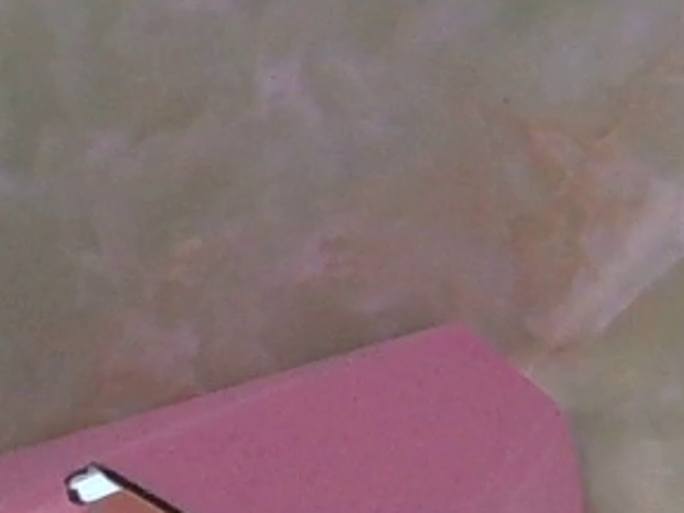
<question>camera to the spot at (585,112) distance pls
Reply in plain English.</question>
<answer>Depth: 19.4 cm.</answer>
<question>Does the camera see the spot at (613,179) from a shorter distance than the spot at (222,276)?</question>
<answer>yes</answer>
<question>Is the spot at (592,55) further away from the camera than the spot at (198,186)?</question>
<answer>no</answer>
<question>How far is the spot at (606,184) located from the spot at (222,276)? Reply in plain English.</question>
<answer>Roughly 9.1 cm.</answer>
<question>Give me the range from the camera to the spot at (606,184). Reply in plain English.</question>
<answer>Looks like 19.4 cm.</answer>
<question>Give the depth of the spot at (407,184) relative to the camera. Reply in plain English.</question>
<answer>The camera is 20.7 cm from the spot at (407,184).</answer>
